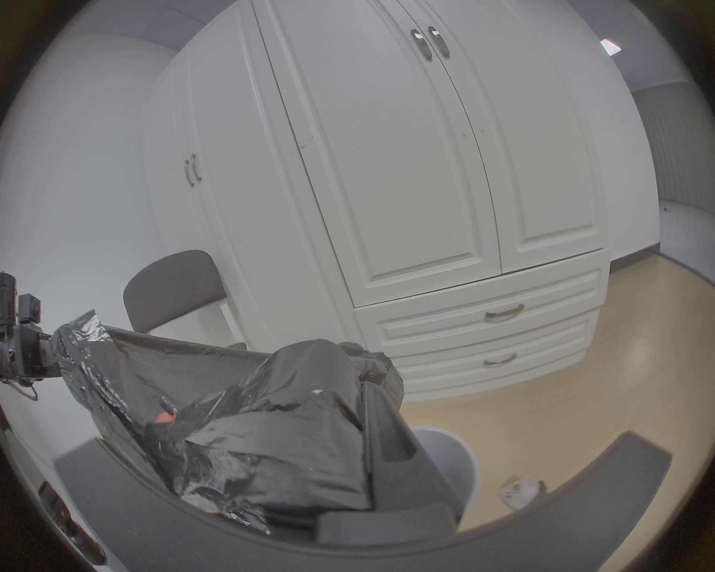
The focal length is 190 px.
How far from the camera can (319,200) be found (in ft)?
1.459

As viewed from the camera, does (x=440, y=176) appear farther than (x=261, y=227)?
No

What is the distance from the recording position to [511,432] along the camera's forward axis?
1.294ft

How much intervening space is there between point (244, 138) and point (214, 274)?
42.9cm

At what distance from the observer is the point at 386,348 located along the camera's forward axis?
0.553 metres

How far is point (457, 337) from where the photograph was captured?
49.4cm

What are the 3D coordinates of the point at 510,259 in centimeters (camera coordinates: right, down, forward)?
(37.7, -6.7, 39.8)

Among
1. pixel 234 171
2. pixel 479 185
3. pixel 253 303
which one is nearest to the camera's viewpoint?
pixel 479 185

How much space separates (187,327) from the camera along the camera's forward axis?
0.764 m

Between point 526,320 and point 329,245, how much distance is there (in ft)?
1.897

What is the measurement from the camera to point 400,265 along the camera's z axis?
1.530ft

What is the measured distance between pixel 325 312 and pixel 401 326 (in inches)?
8.72

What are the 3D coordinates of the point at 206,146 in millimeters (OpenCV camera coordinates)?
(-495, -456, 436)

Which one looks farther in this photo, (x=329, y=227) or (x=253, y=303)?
(x=253, y=303)

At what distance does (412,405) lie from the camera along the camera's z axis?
64.0 centimetres

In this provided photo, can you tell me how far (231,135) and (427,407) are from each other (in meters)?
1.104

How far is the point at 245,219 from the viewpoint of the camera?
0.504m

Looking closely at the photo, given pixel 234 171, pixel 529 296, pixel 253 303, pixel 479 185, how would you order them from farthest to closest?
pixel 253 303
pixel 234 171
pixel 529 296
pixel 479 185

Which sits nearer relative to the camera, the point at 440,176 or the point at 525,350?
the point at 440,176

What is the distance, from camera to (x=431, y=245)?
1.418 ft

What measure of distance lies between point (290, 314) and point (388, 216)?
0.416 meters

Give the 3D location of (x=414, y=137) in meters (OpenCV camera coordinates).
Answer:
(0.124, -0.326, 0.349)

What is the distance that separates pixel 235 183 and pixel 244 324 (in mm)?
498
